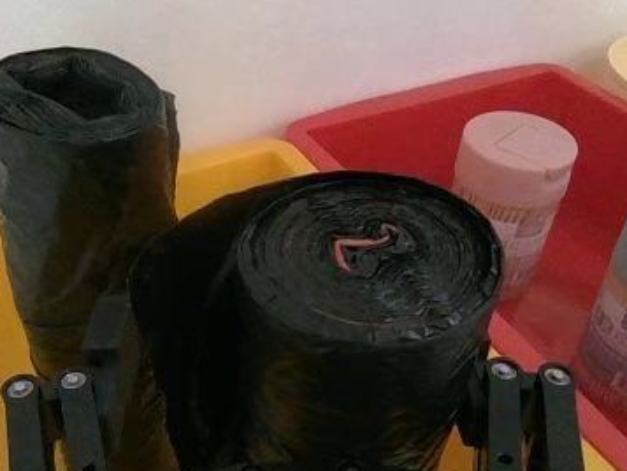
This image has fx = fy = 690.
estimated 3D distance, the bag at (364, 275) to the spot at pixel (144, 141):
63 mm
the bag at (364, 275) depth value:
134 mm
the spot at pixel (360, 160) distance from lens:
373 mm
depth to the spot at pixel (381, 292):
131 mm
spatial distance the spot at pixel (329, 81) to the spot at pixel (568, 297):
169 mm
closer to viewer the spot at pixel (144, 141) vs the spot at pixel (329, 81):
The spot at pixel (144, 141)
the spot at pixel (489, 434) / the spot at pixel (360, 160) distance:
249 mm
